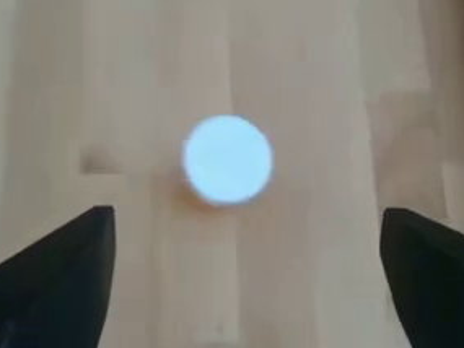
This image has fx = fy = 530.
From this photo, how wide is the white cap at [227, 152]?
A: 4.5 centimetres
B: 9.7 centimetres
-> A
